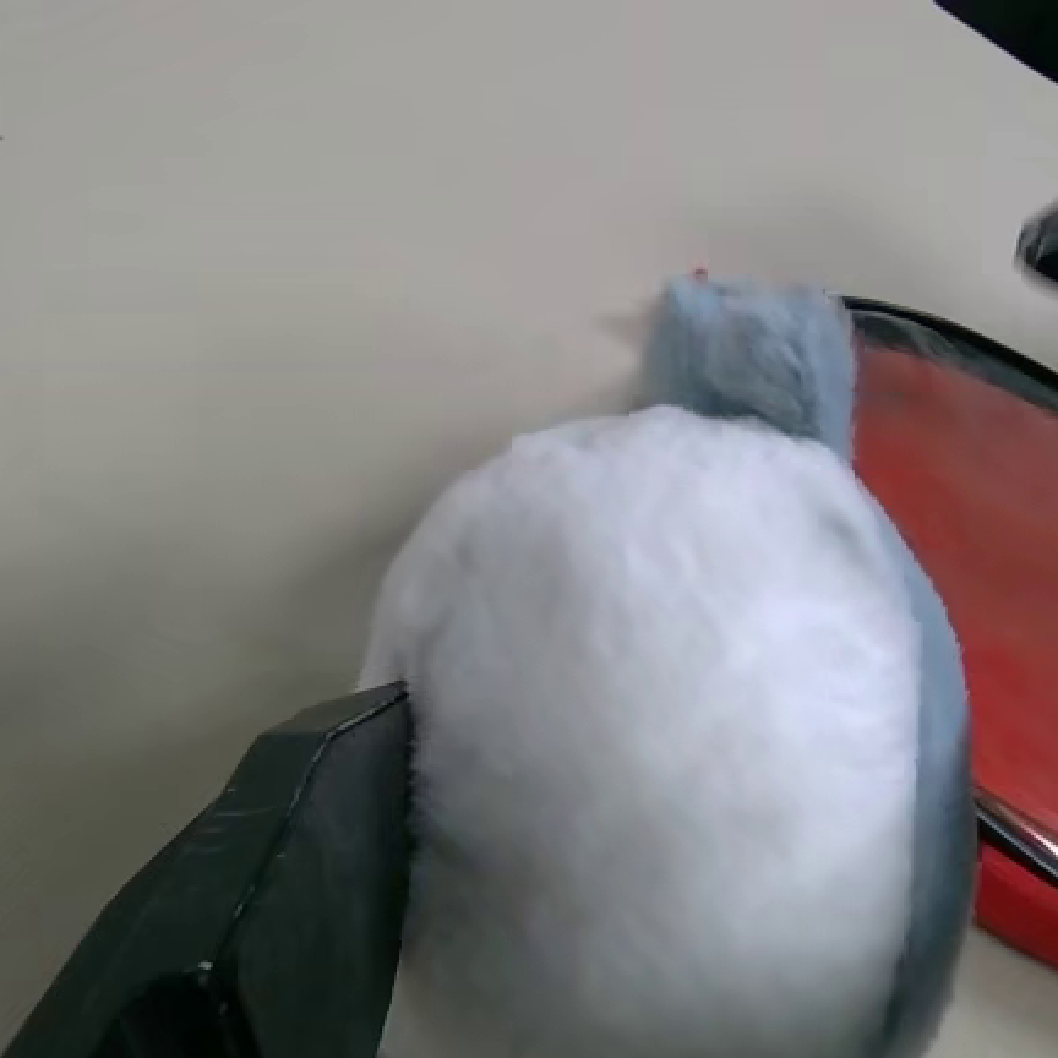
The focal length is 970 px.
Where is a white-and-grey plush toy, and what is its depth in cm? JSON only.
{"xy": [684, 782], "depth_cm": 7.8}
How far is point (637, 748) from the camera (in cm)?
8.0
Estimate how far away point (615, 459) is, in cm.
9.1
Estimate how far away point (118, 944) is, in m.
0.060
